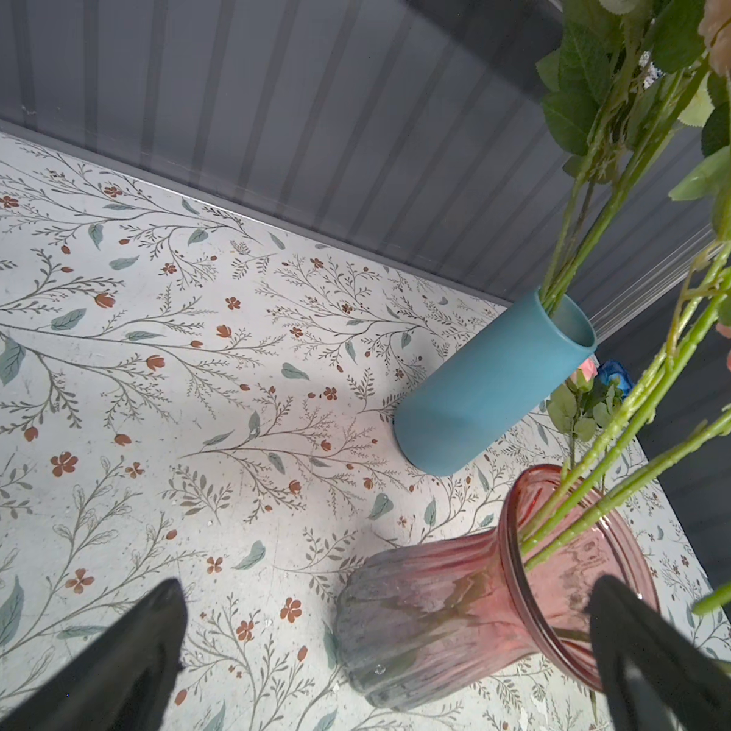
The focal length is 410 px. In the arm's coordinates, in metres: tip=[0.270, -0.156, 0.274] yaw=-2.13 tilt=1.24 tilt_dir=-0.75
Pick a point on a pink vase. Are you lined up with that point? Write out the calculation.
Pink vase: at (445, 613)
Where the gripper would land, going straight down: (192, 696)
Error right in the image ≈ 0.114 m
Error up in the image ≈ 0.033 m
Image right, in the arm's axes = (cos(yaw), sin(yaw)) = (cos(-2.13), sin(-2.13)) = (-0.531, -0.848)
Image up, in the arm's axes = (-sin(yaw), cos(yaw)) = (0.848, -0.531)
Move = error right × image right + error up × image up = 0.114 × (-0.531, -0.848) + 0.033 × (0.848, -0.531) = (-0.033, -0.114) m
Target = tip + move = (0.270, -0.156) + (-0.033, -0.114) = (0.237, -0.270) m
Distance to move = √((-0.033)² + (-0.114)²) = 0.119 m
Lined up (within 0.02 m)? 0.119 ≥ 0.02, so no
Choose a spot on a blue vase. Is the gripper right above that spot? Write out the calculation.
Blue vase: at (502, 374)
Where the gripper would land, going straight down: (192, 696)
Error right in the image ≈ 0.170 m
Error up in the image ≈ 0.205 m
Image right, in the arm's axes = (cos(yaw), sin(yaw)) = (cos(-2.13), sin(-2.13)) = (-0.531, -0.848)
Image up, in the arm's axes = (-sin(yaw), cos(yaw)) = (0.848, -0.531)
Move = error right × image right + error up × image up = 0.170 × (-0.531, -0.848) + 0.205 × (0.848, -0.531) = (0.084, -0.253) m
Target = tip + move = (0.270, -0.156) + (0.084, -0.253) = (0.354, -0.409) m
Distance to move = √(0.084² + (-0.253)²) = 0.267 m
Lined up (within 0.02 m)? 0.267 ≥ 0.02, so no
